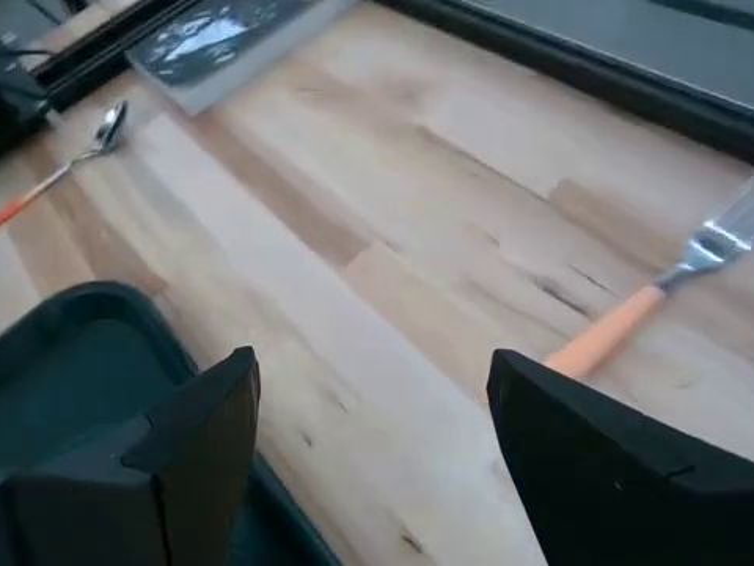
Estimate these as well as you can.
(1) Compared with panning left, does panning the camera right carry more or less chance of the handle seen at (597,343) blocking the middle of the view?
Solution: more
(2) If the fork seen at (734,230) stays put and the handle seen at (597,343) is nudged so they touch, which way is the handle seen at (597,343) nudged, right or left, as the camera sees it?
Solution: right
(3) Nudging the fork seen at (734,230) sideways with fingers on its left side in the camera's view: toward the gripper or away from the gripper?
Solution: away from the gripper
